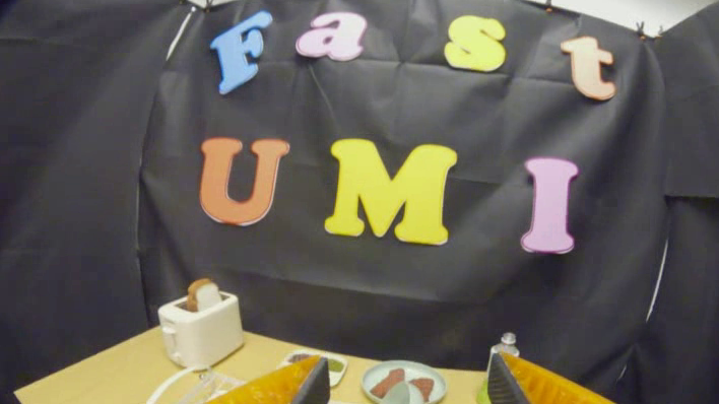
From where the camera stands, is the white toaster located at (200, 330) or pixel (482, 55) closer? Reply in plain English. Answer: The nearer one is the white toaster located at (200, 330).
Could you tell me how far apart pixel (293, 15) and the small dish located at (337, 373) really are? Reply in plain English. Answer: roughly 1282 mm
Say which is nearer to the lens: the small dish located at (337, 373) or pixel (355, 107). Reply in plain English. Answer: The closer one is the small dish located at (337, 373).
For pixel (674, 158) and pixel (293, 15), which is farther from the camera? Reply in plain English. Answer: I'd go with pixel (293, 15).
